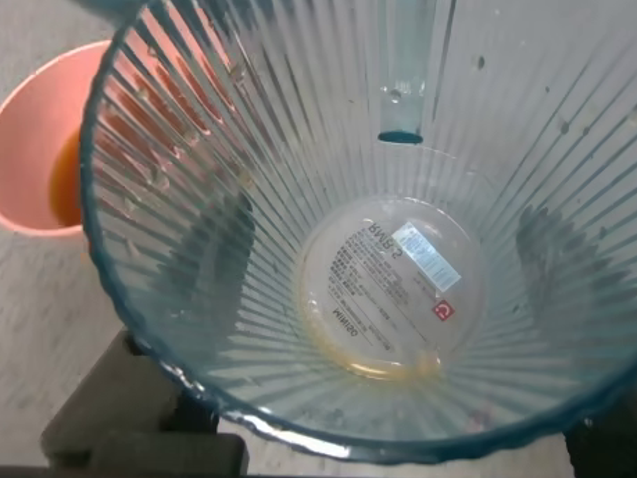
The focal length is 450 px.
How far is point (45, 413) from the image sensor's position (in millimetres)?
302

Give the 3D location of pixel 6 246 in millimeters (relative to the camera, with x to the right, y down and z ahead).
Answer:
(-245, 6, 365)

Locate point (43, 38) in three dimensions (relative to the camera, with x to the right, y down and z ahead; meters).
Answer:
(-0.274, -0.201, 0.464)

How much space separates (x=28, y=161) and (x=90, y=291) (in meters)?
0.102

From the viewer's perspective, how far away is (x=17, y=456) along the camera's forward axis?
29.5 cm

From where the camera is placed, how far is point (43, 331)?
0.328 metres

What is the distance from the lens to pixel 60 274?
1.131ft

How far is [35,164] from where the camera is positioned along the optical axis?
334mm

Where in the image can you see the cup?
[410, 223]

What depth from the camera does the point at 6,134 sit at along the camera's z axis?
0.320 metres

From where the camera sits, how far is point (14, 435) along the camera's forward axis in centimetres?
30.1

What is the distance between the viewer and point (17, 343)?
0.328 m
